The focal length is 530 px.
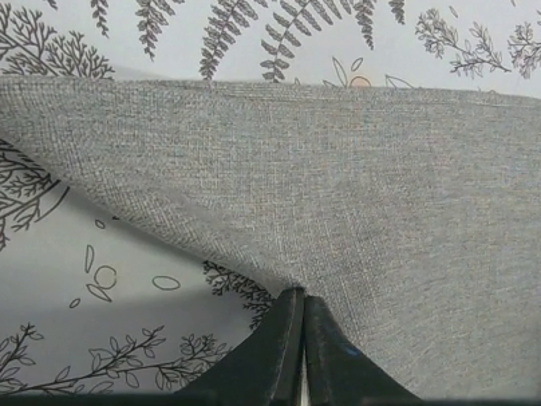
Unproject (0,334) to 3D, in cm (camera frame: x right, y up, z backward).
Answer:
(-6.4, -3.1, -12.7)

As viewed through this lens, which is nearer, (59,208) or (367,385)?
(367,385)

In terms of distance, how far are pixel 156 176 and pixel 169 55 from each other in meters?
0.035

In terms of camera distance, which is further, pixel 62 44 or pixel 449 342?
pixel 449 342

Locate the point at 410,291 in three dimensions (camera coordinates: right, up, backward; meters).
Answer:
(0.052, -0.033, -0.191)

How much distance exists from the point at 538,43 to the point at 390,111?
0.106 meters

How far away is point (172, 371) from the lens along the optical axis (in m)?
0.147

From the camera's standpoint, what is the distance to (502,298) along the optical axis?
8.67 inches

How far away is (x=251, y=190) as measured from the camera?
15.7 cm

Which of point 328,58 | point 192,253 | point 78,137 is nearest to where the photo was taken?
point 78,137

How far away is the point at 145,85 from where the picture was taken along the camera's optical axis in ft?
0.464

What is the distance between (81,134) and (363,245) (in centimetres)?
9.6

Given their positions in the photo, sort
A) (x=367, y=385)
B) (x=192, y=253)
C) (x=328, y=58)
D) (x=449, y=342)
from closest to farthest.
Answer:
(x=367, y=385) → (x=192, y=253) → (x=328, y=58) → (x=449, y=342)

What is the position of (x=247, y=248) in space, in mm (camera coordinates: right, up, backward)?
(-7, -13, -154)

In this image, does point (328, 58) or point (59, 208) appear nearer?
point (59, 208)

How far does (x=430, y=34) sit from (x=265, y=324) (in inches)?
5.62

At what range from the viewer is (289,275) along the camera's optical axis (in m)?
0.162

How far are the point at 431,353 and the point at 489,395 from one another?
4.5 centimetres

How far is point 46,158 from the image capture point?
129 millimetres

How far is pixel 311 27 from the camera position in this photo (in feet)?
0.575

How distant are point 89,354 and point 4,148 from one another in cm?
5.5

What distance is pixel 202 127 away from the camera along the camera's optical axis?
150 mm

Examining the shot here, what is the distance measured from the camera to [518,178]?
0.745 ft
